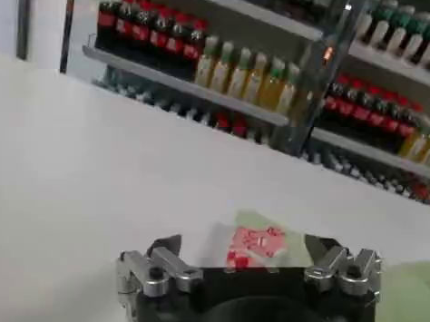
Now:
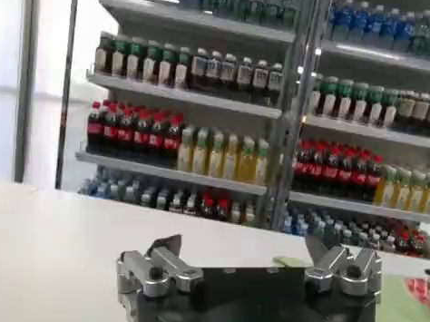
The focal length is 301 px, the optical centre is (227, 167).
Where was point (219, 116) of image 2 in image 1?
[250, 28]
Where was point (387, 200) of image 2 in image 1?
[414, 154]
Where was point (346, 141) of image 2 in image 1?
[386, 82]
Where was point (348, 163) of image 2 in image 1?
[383, 107]
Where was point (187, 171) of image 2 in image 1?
[204, 87]
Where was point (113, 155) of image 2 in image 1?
[125, 55]
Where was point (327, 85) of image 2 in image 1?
[382, 9]
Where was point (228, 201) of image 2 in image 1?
[243, 128]
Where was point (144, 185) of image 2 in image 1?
[156, 96]
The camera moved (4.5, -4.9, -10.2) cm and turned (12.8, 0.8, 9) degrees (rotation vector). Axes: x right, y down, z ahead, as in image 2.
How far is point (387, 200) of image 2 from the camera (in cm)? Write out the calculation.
In image 1: (414, 154)
Lens distortion: small
Corrected for the turn = (414, 154) rotated by (-12.8, -0.8, -9) degrees = (410, 192)
Disparity in x = 410 - 387 = 23 px
Pixels from centre = 410 - 227 = 183 px
Depth = (focal length * move right - pixels from centre * move ahead) / disparity = (301 * 4.5 - 183 * (-10.2)) / 23 = (1354.5 - (-1866.6)) / 23 = 3221.1 / 23 = 140.0 cm
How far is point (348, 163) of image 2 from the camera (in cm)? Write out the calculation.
In image 1: (383, 107)
Lens distortion: small
Corrected for the turn = (383, 107) rotated by (-12.8, -0.8, -9) degrees = (368, 153)
Disparity in x = 368 - 348 = 20 px
Pixels from centre = 368 - 227 = 141 px
Depth = (focal length * move right - pixels from centre * move ahead) / disparity = (301 * 4.5 - 141 * (-10.2)) / 20 = (1354.5 - (-1438.2)) / 20 = 2792.7 / 20 = 139.6 cm
